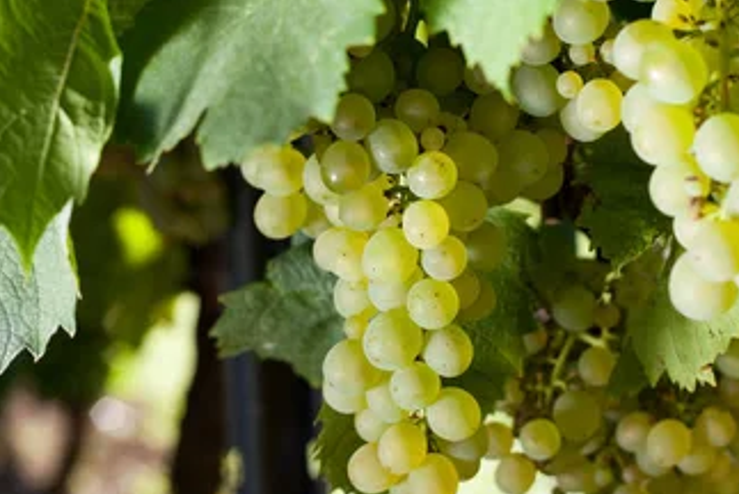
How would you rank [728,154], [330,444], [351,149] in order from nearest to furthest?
[728,154]
[351,149]
[330,444]

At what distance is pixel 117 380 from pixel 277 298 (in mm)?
496

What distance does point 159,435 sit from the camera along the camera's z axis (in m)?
2.86

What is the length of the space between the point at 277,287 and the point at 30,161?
6.2 inches

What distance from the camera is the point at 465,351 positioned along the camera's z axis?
36 centimetres

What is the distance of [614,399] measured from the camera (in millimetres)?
437

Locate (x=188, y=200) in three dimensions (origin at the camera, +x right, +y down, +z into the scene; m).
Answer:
(-0.10, -0.03, 0.74)

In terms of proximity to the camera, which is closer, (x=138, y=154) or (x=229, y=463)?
(x=138, y=154)

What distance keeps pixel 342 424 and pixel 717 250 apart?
16 centimetres

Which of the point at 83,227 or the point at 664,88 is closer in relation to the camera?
the point at 664,88

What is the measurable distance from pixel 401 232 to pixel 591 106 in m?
0.06

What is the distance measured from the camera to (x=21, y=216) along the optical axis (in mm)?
306

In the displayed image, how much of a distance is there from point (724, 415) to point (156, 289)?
1.65ft

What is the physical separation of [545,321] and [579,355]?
2 centimetres

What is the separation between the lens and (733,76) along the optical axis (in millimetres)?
301

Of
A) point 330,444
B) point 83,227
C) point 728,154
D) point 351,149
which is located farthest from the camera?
point 83,227

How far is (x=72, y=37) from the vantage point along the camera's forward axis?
1.06ft

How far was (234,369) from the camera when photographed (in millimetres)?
647

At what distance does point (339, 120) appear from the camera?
34 cm

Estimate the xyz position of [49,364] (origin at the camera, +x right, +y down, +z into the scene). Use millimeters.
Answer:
(-201, 74, 820)

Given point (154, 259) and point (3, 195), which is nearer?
point (3, 195)

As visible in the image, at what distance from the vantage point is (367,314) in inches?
14.9

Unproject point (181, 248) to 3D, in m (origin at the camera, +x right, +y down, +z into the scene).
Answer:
(-0.12, 0.00, 0.82)
